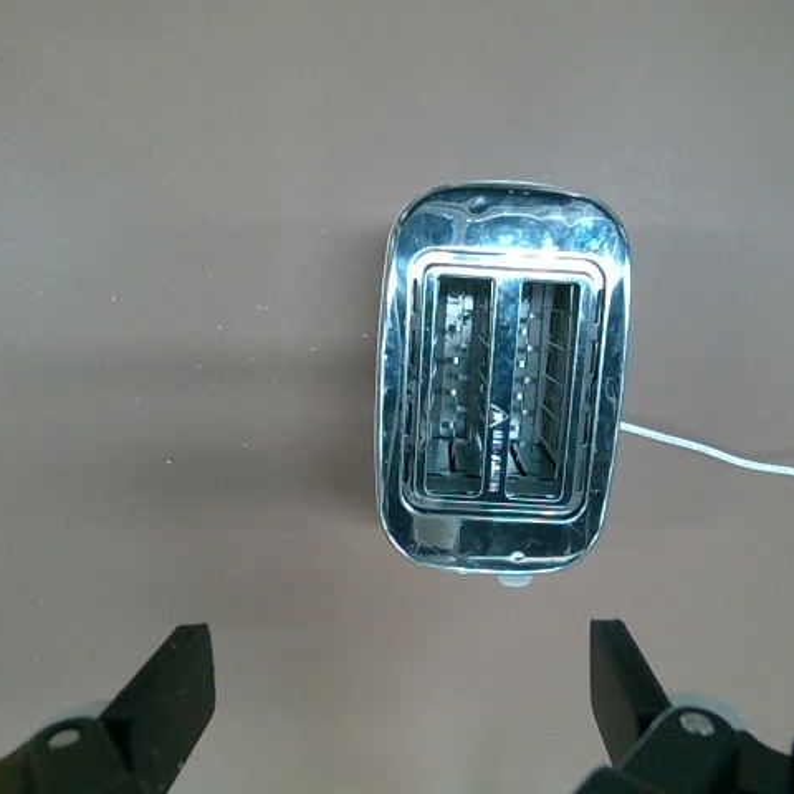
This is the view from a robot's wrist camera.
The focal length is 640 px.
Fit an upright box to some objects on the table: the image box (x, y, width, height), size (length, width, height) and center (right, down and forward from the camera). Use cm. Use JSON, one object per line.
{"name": "silver toaster", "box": [375, 182, 255, 397], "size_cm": [24.6, 15.3, 18.2], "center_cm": [7.0, -2.0, 48.4]}

